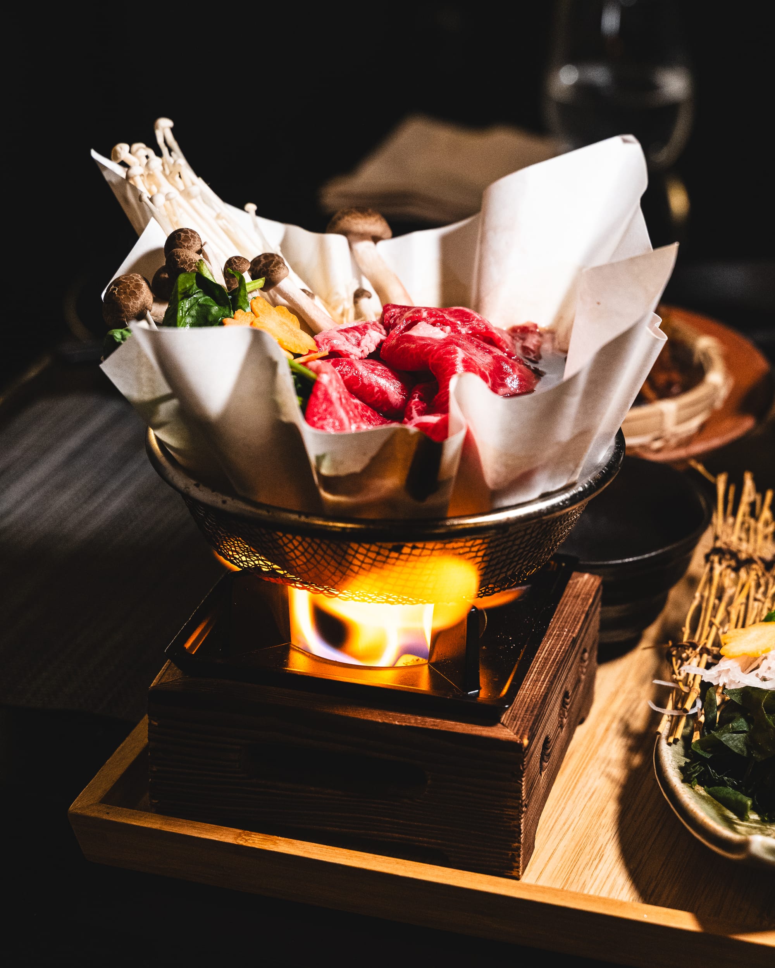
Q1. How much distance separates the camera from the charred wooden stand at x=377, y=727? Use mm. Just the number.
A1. 514

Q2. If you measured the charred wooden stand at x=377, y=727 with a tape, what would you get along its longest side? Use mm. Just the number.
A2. 171

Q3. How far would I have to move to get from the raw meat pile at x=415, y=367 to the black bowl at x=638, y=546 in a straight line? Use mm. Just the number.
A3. 197

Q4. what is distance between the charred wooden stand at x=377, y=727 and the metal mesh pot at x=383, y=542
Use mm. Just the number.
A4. 87

